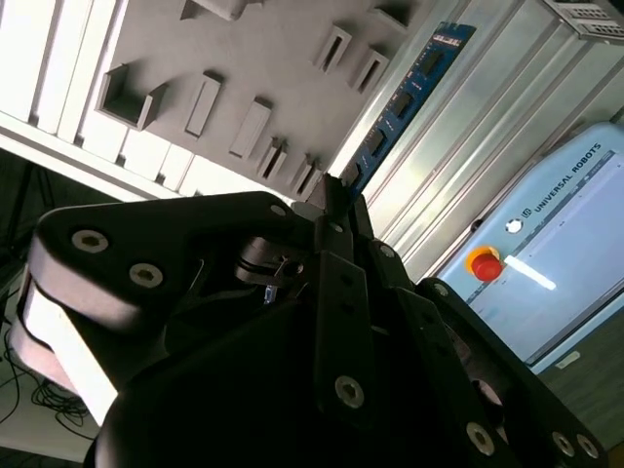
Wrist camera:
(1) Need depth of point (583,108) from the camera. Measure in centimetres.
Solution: About 36.9 cm
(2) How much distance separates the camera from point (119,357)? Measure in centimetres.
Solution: About 6.8 cm
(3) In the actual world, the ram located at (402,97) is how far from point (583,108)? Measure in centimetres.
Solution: About 32.3 cm
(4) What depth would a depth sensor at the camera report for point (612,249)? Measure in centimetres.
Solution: About 41.9 cm
